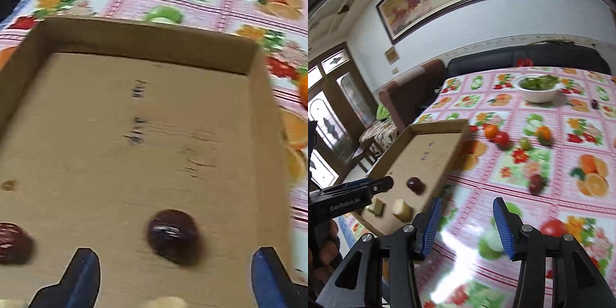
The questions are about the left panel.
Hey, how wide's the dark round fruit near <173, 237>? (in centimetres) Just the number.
3.0
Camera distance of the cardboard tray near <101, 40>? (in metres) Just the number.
0.295
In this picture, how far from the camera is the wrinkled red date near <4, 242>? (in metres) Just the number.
0.177
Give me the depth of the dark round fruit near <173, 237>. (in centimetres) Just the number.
18.3
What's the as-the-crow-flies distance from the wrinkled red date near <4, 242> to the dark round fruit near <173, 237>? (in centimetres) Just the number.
9.7
